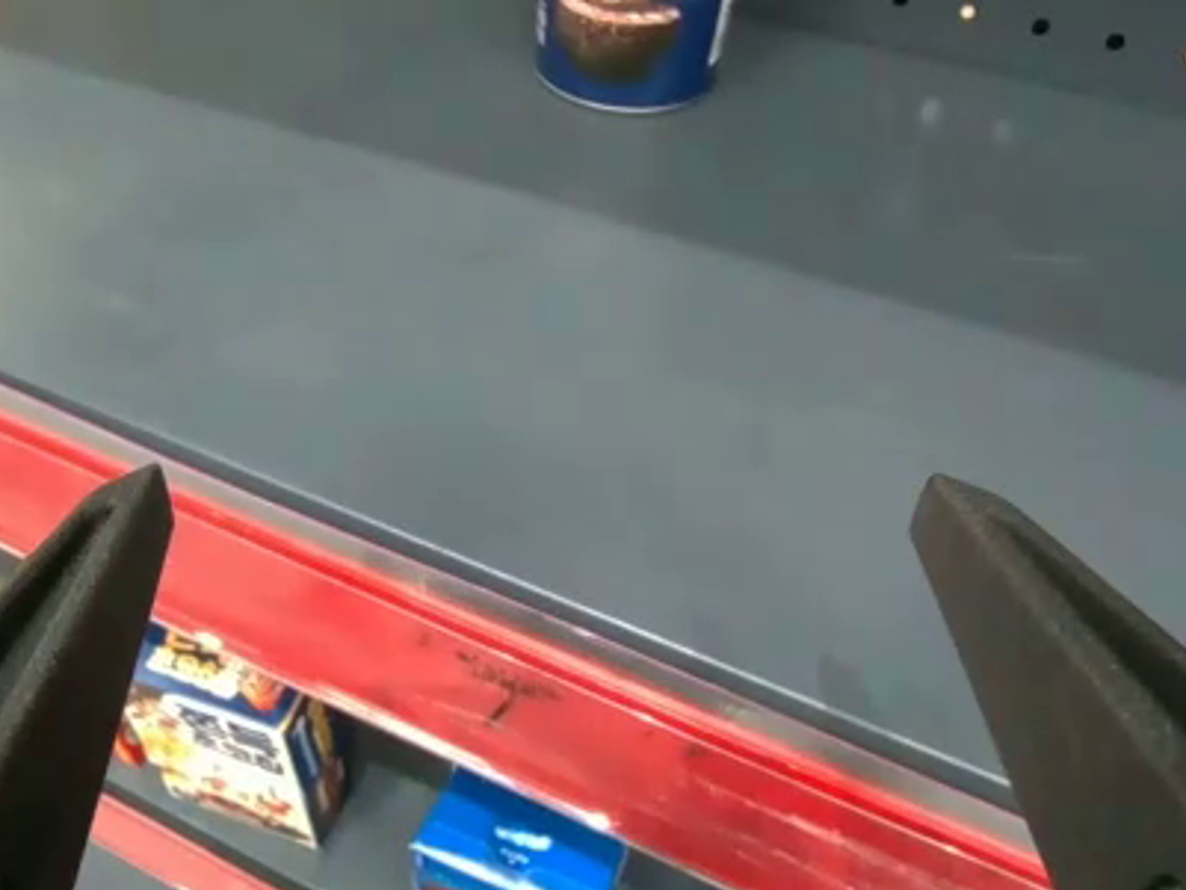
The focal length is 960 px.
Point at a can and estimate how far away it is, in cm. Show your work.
Pixel: (625, 48)
Opposite edges: (536, 56), (720, 56)
Size in the image = 720 − 536 = 184 px
True size ≈ 6.8 cm
Distance = focal length × true size / size in the image = 960 × 6.8 / 184 = 35.5 cm
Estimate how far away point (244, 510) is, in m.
0.257
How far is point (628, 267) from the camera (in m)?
0.303
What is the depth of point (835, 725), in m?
0.215
